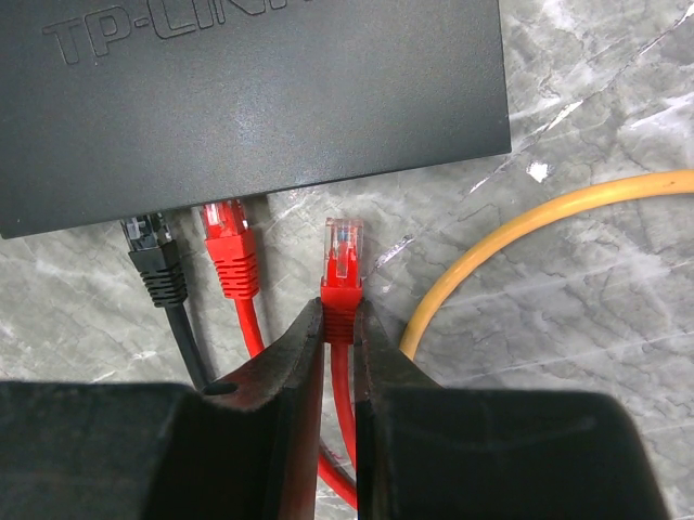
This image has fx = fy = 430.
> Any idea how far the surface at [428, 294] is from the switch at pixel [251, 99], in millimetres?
81 mm.
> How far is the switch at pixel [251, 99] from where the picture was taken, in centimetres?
11.1 cm.
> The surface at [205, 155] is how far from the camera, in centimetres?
11.8 cm.
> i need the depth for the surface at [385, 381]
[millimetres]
78 mm.
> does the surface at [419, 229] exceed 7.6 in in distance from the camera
No.
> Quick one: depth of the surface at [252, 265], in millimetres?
141 mm.
